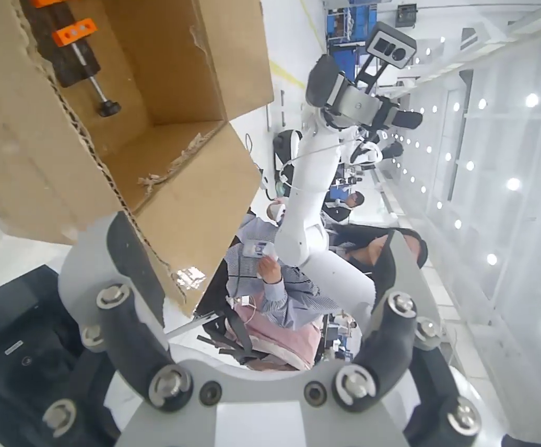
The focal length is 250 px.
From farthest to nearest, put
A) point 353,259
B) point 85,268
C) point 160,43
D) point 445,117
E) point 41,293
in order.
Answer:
point 445,117 > point 353,259 > point 41,293 > point 160,43 > point 85,268

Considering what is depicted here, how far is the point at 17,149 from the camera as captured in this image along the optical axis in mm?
164

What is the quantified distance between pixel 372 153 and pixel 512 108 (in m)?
4.073

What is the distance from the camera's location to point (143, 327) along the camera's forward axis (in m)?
0.073

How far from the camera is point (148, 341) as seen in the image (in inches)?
2.75

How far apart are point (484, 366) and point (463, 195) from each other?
3814 millimetres

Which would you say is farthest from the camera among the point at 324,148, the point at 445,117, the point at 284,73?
the point at 445,117

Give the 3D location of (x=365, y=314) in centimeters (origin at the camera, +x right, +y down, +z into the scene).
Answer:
(19.5, 18.8, 51.1)

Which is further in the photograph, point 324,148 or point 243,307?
point 243,307

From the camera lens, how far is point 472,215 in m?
5.577

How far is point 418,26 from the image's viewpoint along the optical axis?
5665 mm

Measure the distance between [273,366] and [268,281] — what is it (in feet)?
1.761

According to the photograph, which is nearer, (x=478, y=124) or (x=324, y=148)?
(x=324, y=148)

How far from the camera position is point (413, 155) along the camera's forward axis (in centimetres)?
752.9

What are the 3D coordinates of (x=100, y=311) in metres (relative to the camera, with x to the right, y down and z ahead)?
(-0.051, 0.026, 0.072)

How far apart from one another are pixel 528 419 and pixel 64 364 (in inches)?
264.83

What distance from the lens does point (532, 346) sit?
13.383 ft

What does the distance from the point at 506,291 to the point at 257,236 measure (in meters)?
6.094

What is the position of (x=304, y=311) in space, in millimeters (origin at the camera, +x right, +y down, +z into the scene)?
(128, 329, 939)

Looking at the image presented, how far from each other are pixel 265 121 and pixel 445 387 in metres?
3.121

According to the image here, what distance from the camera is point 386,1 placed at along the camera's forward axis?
5.490 metres

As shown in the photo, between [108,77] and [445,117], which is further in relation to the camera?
[445,117]

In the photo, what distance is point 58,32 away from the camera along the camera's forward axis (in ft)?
0.843
